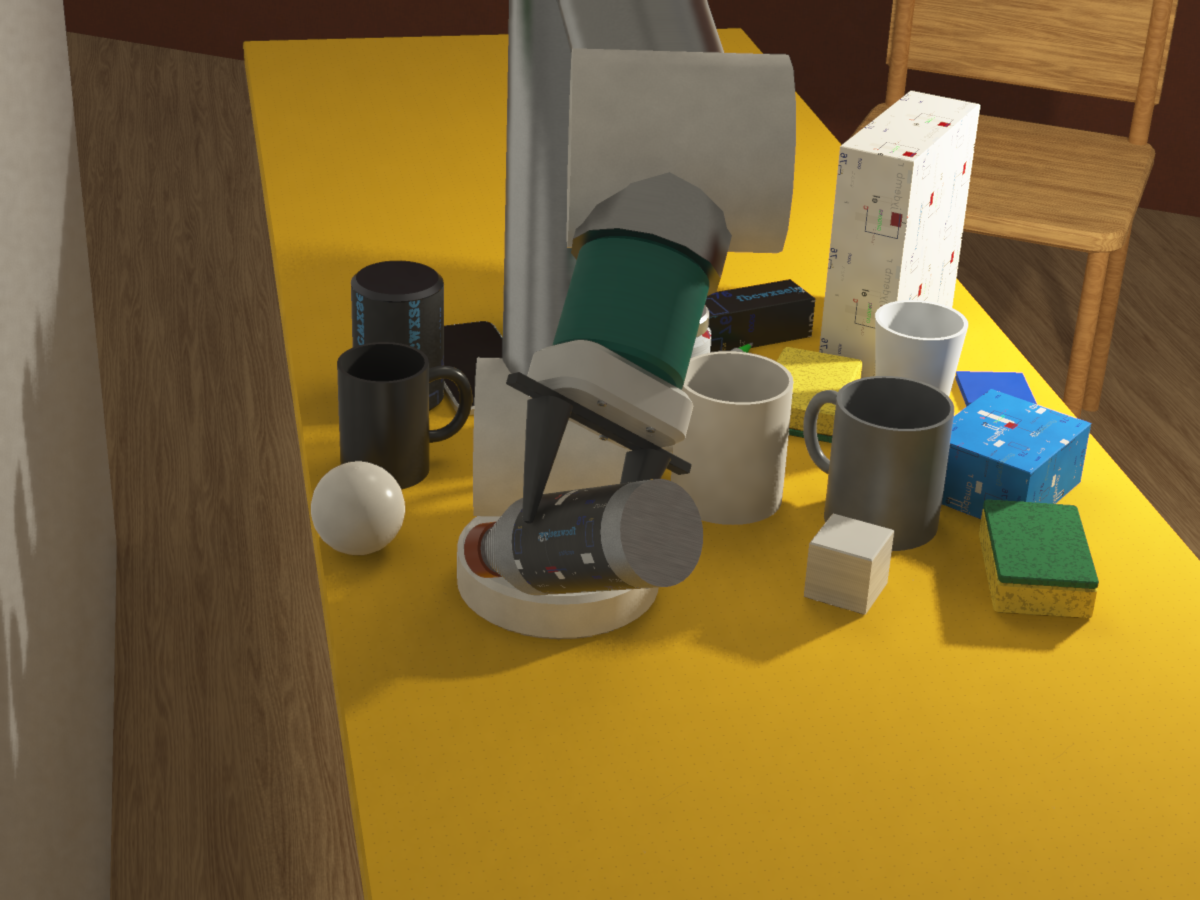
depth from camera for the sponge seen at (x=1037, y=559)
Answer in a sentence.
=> That's 1.38 metres.
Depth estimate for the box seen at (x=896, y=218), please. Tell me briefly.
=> Maybe 1.60 metres.
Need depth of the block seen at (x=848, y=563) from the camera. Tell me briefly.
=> 1.35 metres, roughly.
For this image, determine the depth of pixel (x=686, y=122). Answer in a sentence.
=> Pixel (x=686, y=122) sits about 1.02 metres away.
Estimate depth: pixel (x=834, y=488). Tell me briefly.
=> About 1.44 metres.
